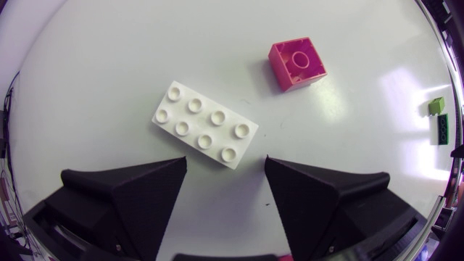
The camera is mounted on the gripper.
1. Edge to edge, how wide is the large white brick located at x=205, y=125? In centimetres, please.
3.1 cm
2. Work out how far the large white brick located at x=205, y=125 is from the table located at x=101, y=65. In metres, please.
0.134 m
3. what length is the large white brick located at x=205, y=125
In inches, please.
2.5 in
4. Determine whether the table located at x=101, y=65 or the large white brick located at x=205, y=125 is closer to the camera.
the large white brick
